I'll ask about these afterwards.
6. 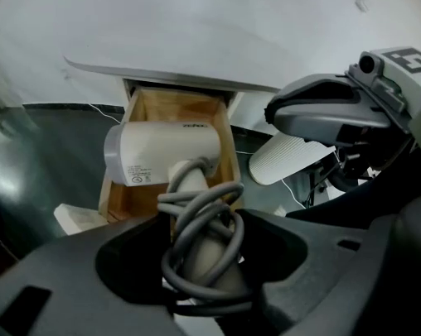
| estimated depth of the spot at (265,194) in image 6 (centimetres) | 103.2 |
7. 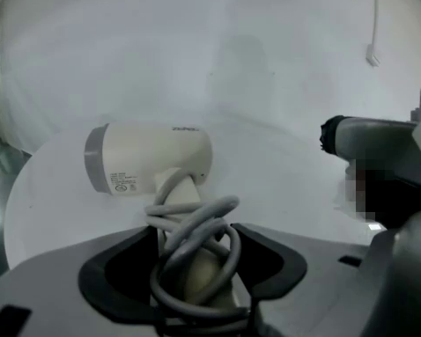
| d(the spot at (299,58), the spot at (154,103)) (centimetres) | 67.9 |
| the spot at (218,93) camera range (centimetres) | 52.0 |
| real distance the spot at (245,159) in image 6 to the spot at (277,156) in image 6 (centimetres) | 32.9 |
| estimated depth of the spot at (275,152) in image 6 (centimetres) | 81.7 |
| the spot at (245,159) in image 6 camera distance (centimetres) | 110.3 |
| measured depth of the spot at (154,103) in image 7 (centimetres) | 55.0 |
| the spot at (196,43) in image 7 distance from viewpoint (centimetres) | 40.0 |
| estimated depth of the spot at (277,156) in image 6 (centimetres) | 80.7 |
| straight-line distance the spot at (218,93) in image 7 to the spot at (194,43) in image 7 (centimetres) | 23.4 |
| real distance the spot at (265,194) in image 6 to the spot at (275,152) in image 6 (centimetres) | 39.3 |
